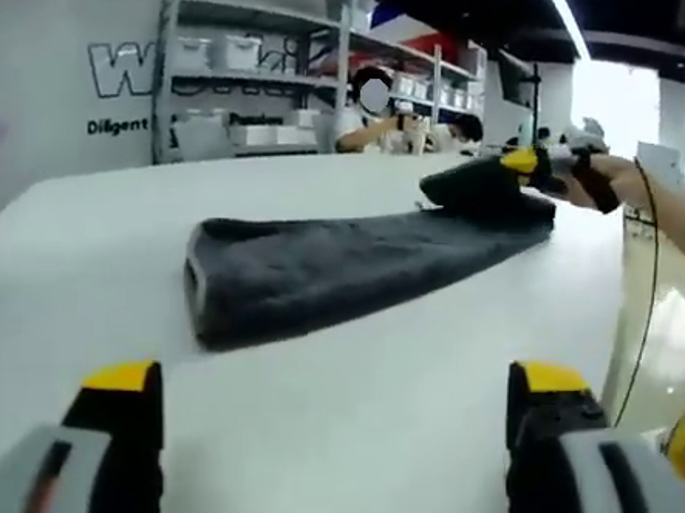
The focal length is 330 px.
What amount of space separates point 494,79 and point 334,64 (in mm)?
3898

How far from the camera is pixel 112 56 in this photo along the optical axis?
65.72 inches

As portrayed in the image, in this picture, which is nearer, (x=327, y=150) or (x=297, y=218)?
(x=297, y=218)

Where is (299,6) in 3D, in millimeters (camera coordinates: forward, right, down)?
(2621, -475, -2549)

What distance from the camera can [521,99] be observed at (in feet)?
6.117

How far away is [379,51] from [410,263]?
12.432 feet

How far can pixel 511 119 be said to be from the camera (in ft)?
16.695

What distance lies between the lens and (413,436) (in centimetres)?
13.9

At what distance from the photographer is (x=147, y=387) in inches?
3.47

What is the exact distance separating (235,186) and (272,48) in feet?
8.896

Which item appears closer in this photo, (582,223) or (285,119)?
(582,223)

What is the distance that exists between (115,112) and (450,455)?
2.782m

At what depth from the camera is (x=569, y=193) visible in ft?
1.149

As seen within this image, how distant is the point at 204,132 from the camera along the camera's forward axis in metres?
1.512

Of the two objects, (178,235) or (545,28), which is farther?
(545,28)

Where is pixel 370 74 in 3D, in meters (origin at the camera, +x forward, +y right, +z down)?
(1.841, 0.174, -1.149)

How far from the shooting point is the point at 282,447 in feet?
0.432

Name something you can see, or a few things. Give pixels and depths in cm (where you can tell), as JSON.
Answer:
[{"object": "table", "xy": [64, 280]}, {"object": "towel", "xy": [327, 274], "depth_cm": 26.2}]
